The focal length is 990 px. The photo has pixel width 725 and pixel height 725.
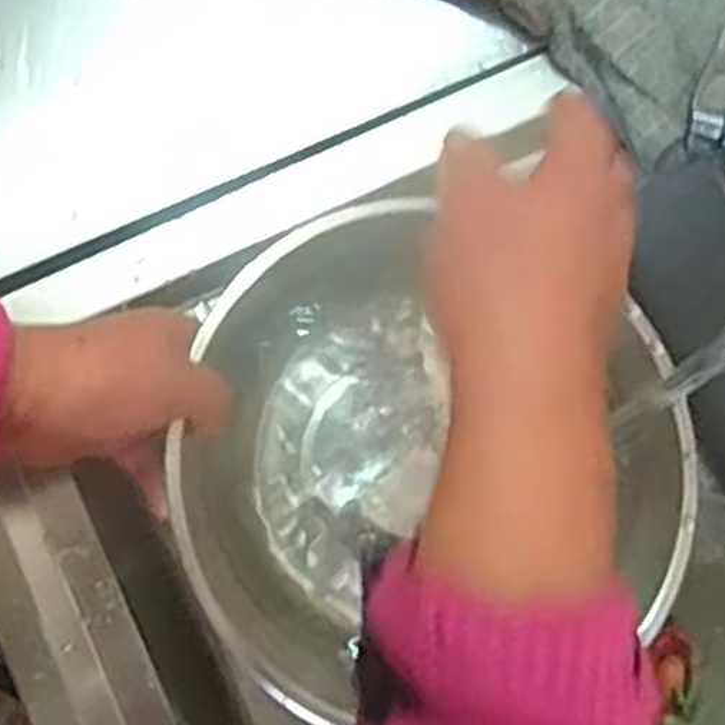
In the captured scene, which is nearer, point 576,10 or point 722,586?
point 576,10

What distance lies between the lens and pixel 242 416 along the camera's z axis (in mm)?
515

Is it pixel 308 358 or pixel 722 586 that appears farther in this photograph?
pixel 722 586

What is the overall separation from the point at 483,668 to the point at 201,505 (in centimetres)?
25.5

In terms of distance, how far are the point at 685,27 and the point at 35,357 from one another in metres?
0.406

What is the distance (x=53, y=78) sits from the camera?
1.840ft

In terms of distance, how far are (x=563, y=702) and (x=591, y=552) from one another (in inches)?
1.56

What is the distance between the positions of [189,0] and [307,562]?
1.075 ft

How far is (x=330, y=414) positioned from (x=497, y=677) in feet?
0.886

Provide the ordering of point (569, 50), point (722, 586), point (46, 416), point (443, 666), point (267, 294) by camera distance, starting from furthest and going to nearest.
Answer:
point (722, 586) → point (569, 50) → point (267, 294) → point (46, 416) → point (443, 666)

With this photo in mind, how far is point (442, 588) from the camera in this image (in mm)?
286

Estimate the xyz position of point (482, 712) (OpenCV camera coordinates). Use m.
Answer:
(0.031, 0.092, 0.275)

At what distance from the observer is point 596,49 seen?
1.795 feet

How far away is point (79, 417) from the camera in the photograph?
1.349 feet

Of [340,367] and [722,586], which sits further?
[722,586]

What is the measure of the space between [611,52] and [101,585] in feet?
1.316

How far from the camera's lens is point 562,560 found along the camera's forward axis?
0.935 feet

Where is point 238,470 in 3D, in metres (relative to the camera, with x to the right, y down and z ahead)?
(-0.064, 0.055, 0.518)

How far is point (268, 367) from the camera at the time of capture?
52.2 centimetres

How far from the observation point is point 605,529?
28.8cm

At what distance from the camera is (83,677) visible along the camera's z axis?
53.0 cm

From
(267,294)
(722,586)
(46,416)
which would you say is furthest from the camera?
(722,586)

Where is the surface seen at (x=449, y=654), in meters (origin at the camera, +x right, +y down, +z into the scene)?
(0.023, 0.078, 0.280)
